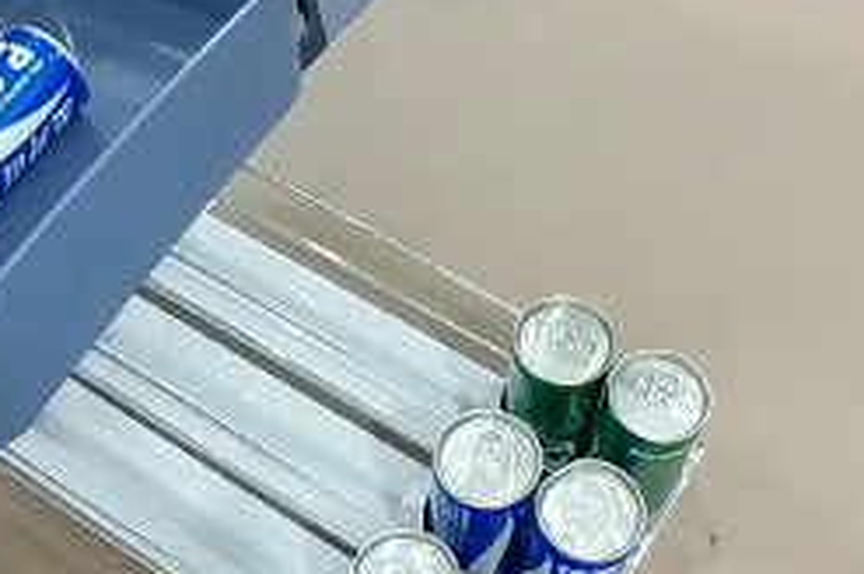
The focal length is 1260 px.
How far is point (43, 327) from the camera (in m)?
0.50
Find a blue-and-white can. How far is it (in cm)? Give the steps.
Location: (585, 540)
Opposite edges: (533, 526), (623, 571)
Size in the image = sqrt((623 - 533)**2 + (571 - 526)**2) = 101 px
True size ~ 4.7 cm
Distance from the camera = focal length * true size / size in the image = 1260 * 4.7 / 101 = 58.6 cm
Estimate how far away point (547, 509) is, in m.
0.58
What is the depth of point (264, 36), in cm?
54.0
